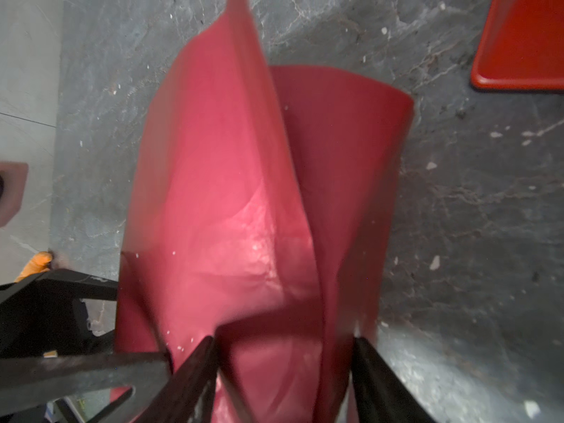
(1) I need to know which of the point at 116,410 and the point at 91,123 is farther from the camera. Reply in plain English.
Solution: The point at 91,123, it's more distant.
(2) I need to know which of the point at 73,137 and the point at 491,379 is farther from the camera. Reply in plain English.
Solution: The point at 73,137, it's more distant.
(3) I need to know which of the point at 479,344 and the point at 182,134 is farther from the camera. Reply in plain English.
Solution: The point at 479,344, it's more distant.
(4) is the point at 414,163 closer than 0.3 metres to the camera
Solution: yep
